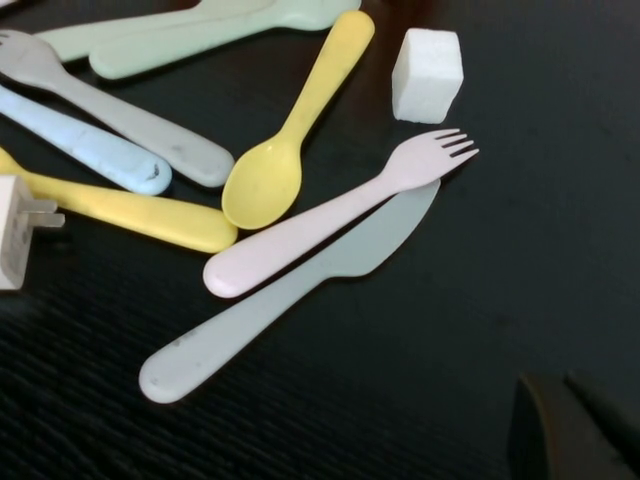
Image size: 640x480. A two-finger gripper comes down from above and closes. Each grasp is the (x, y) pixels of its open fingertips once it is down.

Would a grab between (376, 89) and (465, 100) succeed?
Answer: Yes

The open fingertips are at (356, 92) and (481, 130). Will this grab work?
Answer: Yes

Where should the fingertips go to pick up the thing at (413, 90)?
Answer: [[374, 84], [466, 93]]

